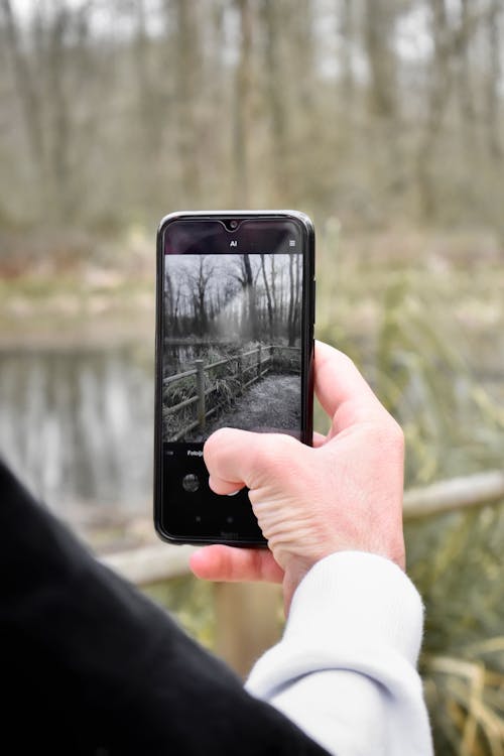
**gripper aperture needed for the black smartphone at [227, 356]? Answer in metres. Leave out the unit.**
0.073

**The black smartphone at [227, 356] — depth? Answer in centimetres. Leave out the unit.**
61.2

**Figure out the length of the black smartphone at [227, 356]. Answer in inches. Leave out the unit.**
6.1

